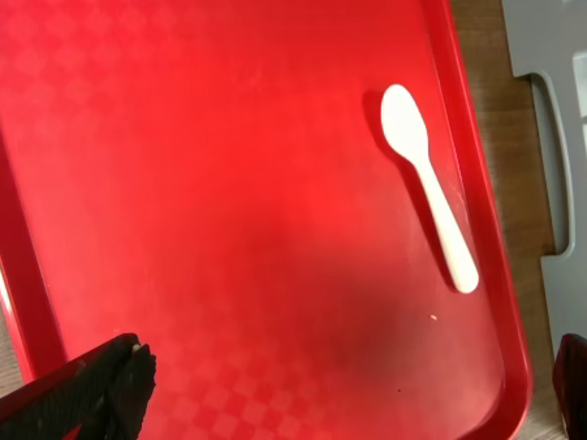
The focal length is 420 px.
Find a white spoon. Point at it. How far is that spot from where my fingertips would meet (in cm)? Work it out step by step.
Where the fingertips would meet: pixel (348, 356), depth ≈ 9.5 cm
White spoon: pixel (402, 125), depth ≈ 29.4 cm
Forward = object depth - fingertip depth = 29.4 - 9.5 = 19.9 cm
Right of the fingertips ≈ 3.6 cm
Down from the fingertips ≈ -9.0 cm
Distance = √(forward² + right² + down²) = √(19.9² + 3.6² + (-9.0)²) = 22.1 cm
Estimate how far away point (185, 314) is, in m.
0.242
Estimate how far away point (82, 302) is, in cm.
22.2
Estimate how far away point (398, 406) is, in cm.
29.3
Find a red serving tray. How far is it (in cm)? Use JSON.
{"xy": [203, 216], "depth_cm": 24.9}
